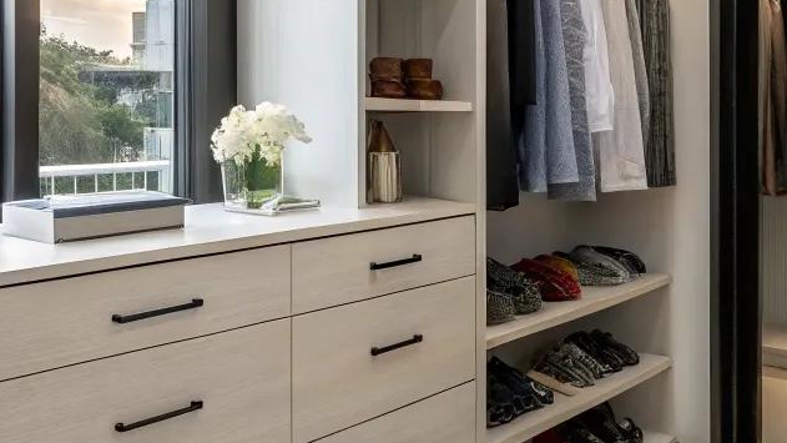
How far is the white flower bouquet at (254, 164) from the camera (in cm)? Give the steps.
Opposite edges: (262, 101), (262, 214)
True size: about 24.3 cm
Size in pixels = 214 - 101 = 113 px
Focal length: about 850 px
Depth = focal length * true size / size in pixels = 850 * 24.3 / 113 = 182.8 cm
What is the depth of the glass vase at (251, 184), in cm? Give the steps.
Opposite edges: (221, 183), (283, 183)
True size: about 13.6 cm
Size in pixels = 283 - 221 = 62 px
Depth = focal length * true size / size in pixels = 850 * 13.6 / 62 = 186.5 cm
